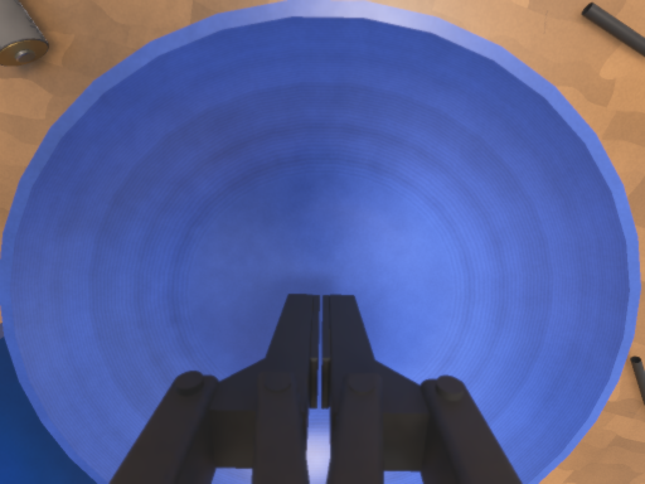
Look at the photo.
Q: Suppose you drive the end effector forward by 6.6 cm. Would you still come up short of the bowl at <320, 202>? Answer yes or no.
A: No
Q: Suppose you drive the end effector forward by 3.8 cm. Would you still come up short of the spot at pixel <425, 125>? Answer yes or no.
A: No
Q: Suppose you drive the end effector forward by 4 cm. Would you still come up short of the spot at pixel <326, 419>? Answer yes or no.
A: No
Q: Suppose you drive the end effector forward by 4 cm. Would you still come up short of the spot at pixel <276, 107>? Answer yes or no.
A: No
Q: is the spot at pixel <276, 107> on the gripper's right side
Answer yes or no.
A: No
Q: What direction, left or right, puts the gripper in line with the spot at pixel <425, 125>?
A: I'd say right.
